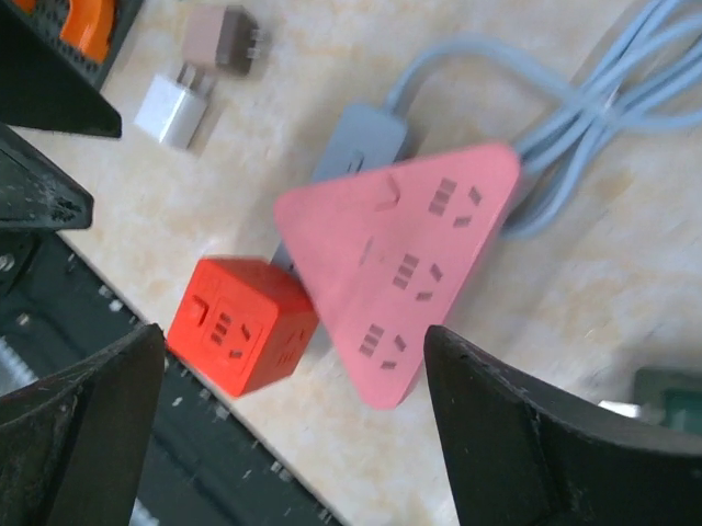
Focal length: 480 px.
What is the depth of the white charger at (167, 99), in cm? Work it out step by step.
Actual size ≈ 4.3 cm
Endpoints: (148, 90), (202, 117)
Size in the image = √((202 - 148)² + (117 - 90)²) = 60 px
Distance = focal length × actual size / size in the image = 480 × 4.3 / 60 = 34.4 cm
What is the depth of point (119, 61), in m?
0.391
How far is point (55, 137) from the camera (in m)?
0.416
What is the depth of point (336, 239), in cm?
26.0
